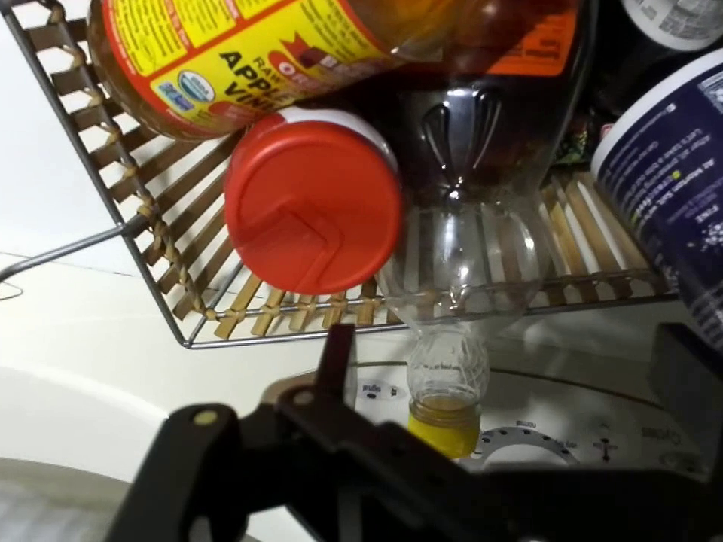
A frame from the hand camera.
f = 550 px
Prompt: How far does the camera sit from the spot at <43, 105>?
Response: 321 millimetres

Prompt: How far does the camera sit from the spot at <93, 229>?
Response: 368 millimetres

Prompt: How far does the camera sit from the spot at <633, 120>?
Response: 220 millimetres

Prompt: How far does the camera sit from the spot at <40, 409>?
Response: 383 millimetres

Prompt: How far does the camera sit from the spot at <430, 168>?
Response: 231 millimetres

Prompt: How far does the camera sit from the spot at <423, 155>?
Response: 228 millimetres

